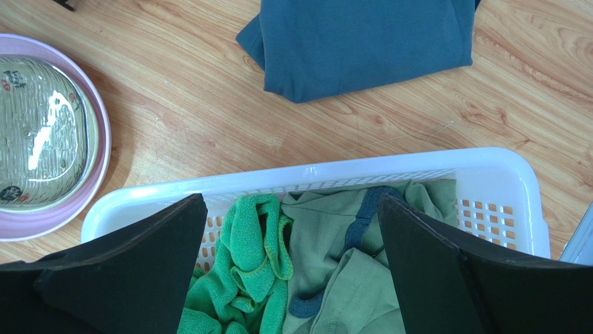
<question>are the fingers sitting to the left of the white basket at (499, 203)? (yes/no)</question>
<answer>yes</answer>
<question>Are the robot's fingers to the right of the pink plate at (23, 225)? (yes/no)</question>
<answer>yes</answer>
<question>Would the gripper's fingertips be past the pink plate at (23, 225) after a 0.045 m push forward? (yes/no)</question>
<answer>no</answer>
